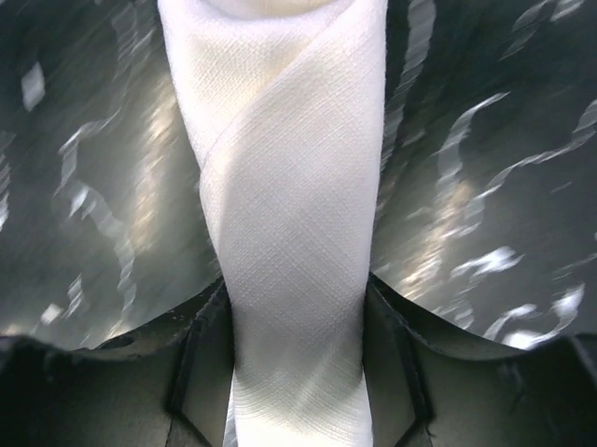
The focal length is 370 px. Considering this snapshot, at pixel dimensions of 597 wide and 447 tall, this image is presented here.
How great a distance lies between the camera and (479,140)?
0.132 metres

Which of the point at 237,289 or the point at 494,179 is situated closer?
the point at 237,289

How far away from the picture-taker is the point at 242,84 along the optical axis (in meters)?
0.109

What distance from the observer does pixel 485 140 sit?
13.2 centimetres

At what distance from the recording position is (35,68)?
0.123m

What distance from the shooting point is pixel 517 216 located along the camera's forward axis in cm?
14.2

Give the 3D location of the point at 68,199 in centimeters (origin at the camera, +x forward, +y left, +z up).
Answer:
(14.0, 9.0, 1.1)

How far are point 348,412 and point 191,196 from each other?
0.318ft

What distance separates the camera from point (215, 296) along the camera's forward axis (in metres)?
0.108

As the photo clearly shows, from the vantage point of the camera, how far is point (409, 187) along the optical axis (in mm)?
138

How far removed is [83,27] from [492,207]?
6.25 inches

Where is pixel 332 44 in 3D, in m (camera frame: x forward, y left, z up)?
(0.099, -0.008, 0.050)

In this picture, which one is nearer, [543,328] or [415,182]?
[415,182]

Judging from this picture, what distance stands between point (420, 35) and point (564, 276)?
0.378ft

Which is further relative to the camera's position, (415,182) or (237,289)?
(415,182)

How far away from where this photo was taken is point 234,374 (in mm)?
128

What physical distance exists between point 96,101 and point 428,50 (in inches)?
4.55

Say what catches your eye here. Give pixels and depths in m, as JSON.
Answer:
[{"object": "napkin", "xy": [294, 186], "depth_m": 0.104}]
